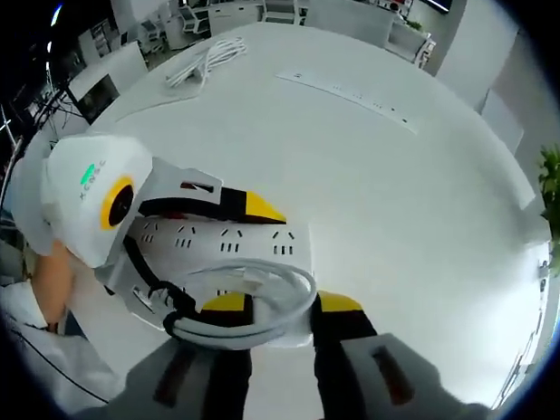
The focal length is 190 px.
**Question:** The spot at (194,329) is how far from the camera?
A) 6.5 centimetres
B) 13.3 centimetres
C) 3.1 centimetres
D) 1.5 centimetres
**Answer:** A

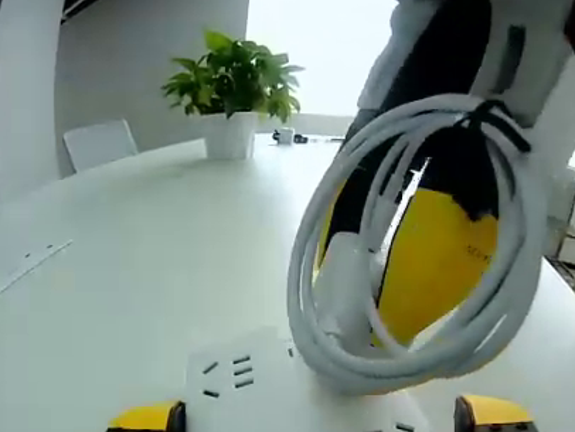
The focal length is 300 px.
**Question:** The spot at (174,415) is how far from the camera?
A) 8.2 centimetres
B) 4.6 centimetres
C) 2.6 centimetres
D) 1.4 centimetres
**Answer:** A

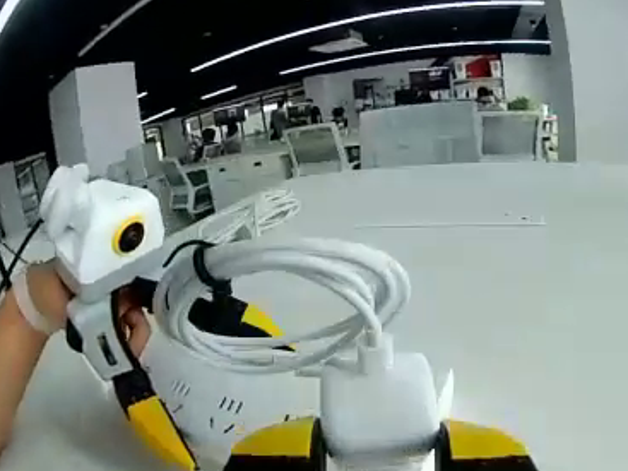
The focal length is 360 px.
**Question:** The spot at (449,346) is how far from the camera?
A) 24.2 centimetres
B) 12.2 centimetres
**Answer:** A

